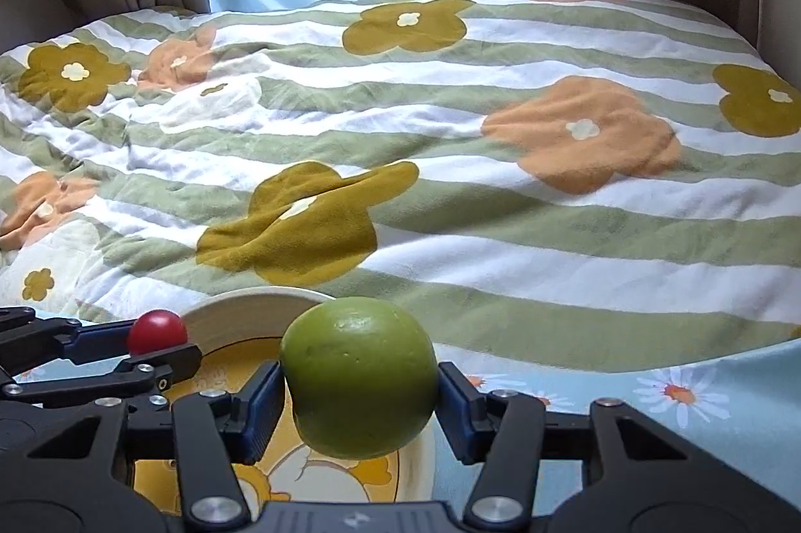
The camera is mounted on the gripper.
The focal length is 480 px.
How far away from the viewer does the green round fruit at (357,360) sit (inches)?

4.6

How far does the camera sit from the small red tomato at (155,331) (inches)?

8.6

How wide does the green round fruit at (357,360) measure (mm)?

40

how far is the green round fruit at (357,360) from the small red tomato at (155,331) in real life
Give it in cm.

14.2

